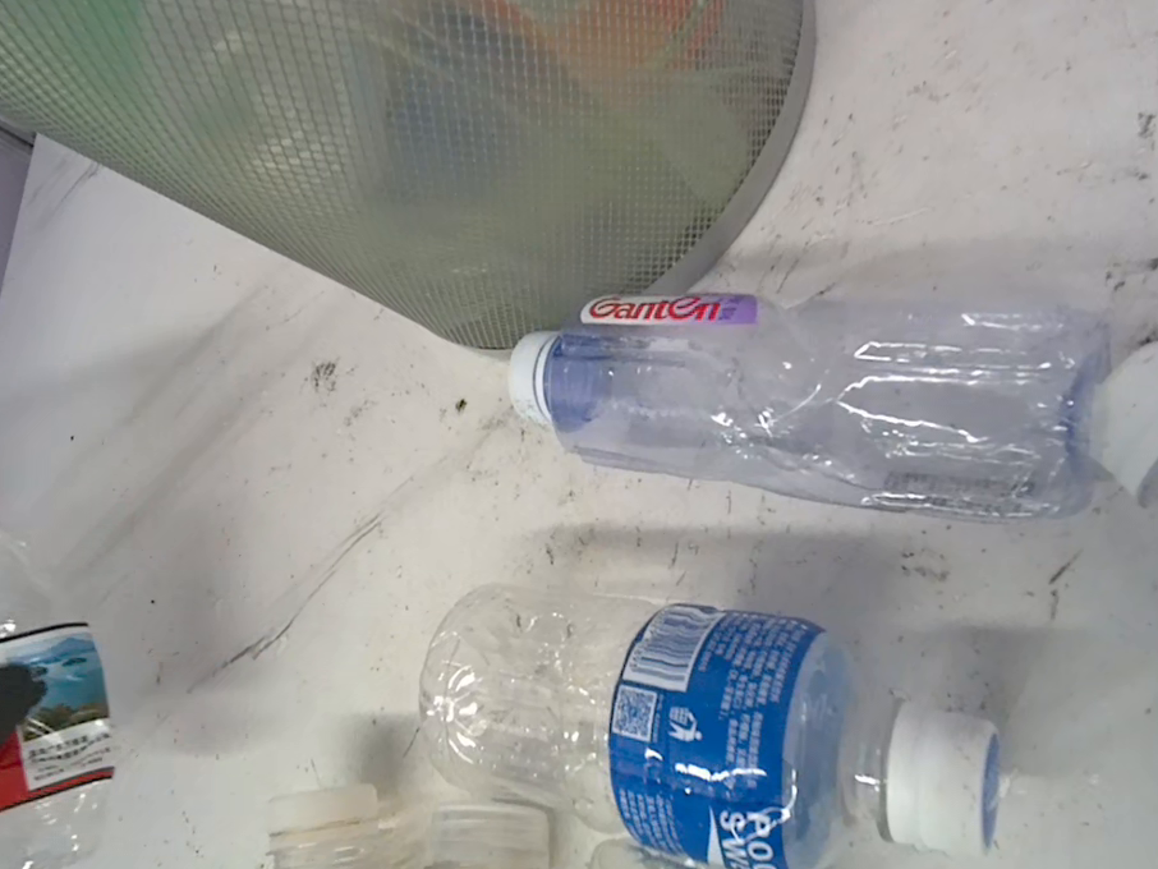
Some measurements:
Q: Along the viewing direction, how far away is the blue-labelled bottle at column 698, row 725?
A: 213 millimetres
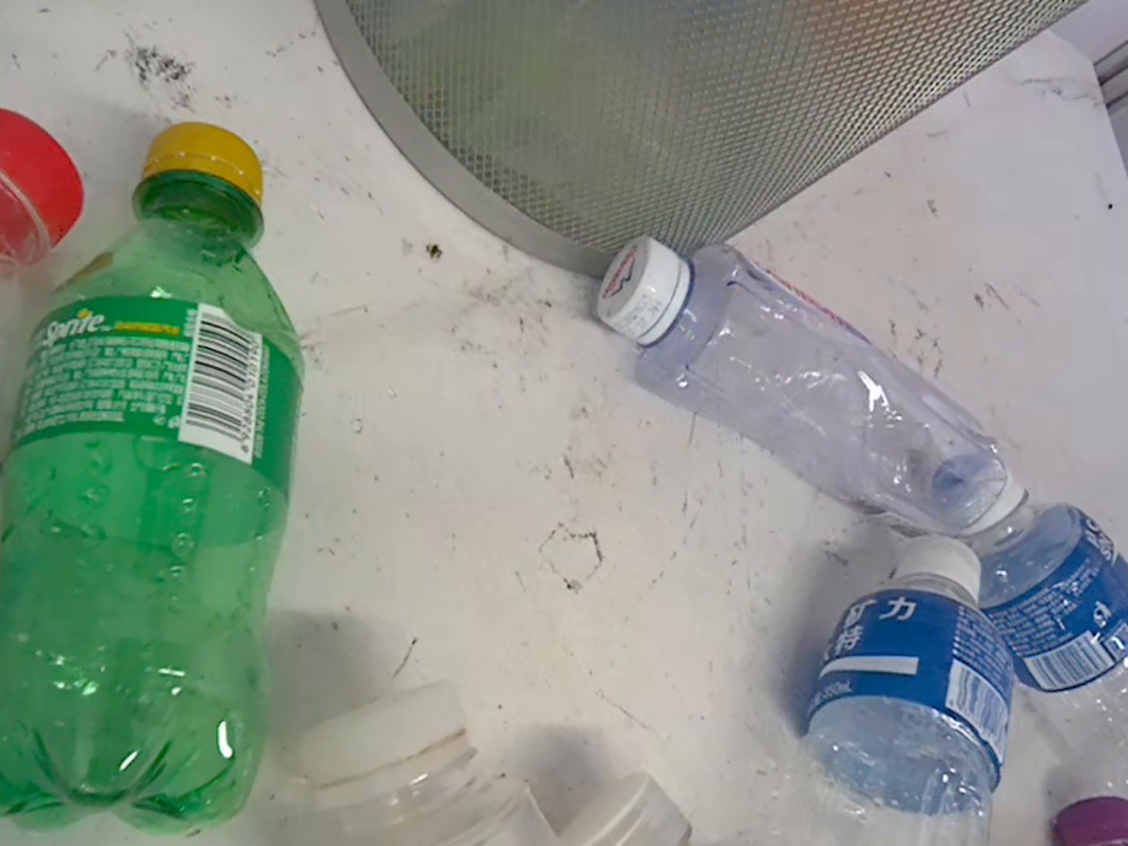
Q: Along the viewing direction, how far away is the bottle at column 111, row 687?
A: 184 millimetres
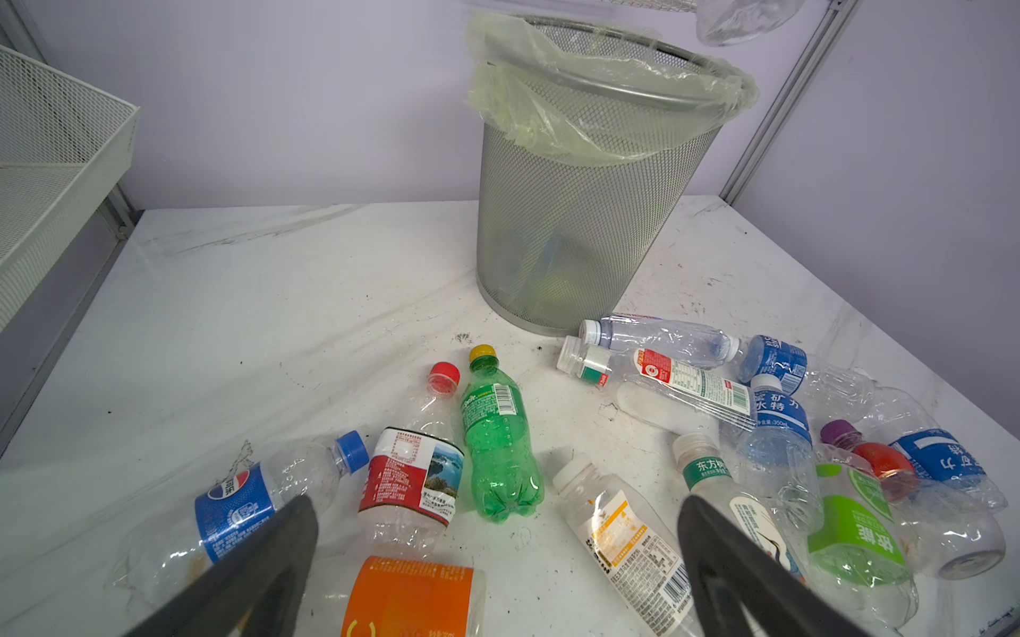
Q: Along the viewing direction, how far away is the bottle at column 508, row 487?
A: 290 millimetres
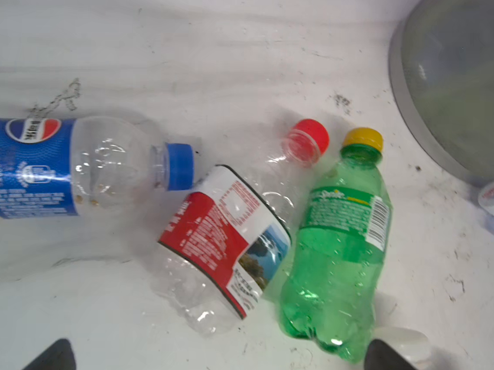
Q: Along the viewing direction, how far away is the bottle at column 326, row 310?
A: 182 millimetres
